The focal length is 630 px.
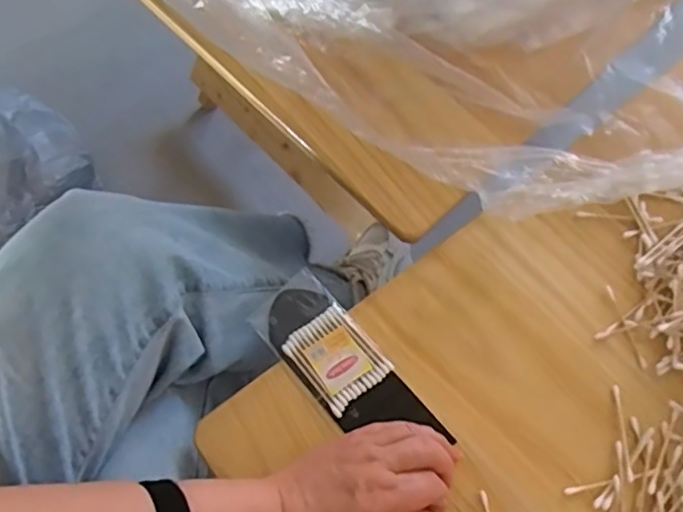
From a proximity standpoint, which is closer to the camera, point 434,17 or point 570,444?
point 570,444

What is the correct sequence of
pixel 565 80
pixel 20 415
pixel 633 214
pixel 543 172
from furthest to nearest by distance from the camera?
pixel 565 80 > pixel 633 214 > pixel 543 172 > pixel 20 415

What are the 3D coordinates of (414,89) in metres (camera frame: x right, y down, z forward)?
(0.067, -0.153, 0.573)

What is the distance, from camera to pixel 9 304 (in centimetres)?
41.4

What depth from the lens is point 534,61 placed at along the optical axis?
57.9cm

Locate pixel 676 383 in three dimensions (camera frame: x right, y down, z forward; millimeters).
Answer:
(254, 96, 473)

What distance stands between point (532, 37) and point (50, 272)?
457 millimetres

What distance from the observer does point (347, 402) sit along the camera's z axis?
0.479m

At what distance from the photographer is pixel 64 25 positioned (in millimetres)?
1351

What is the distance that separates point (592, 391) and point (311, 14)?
1.313 ft

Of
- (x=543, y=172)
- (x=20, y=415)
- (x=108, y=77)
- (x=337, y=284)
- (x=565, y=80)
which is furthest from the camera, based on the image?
(x=108, y=77)

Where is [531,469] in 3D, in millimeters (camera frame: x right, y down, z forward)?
(140, 157, 463)

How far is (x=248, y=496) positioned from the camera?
0.407m

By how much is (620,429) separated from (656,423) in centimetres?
2.7

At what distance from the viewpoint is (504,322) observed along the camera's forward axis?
0.504 meters

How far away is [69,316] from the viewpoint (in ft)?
1.377

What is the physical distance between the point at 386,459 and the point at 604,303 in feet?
0.730

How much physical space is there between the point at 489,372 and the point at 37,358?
0.325 metres

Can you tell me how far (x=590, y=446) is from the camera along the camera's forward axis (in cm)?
46.4

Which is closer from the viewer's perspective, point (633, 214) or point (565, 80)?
point (633, 214)

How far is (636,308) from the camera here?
0.497 meters

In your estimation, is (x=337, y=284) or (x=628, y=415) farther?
(x=337, y=284)

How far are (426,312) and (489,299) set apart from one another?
0.053 meters
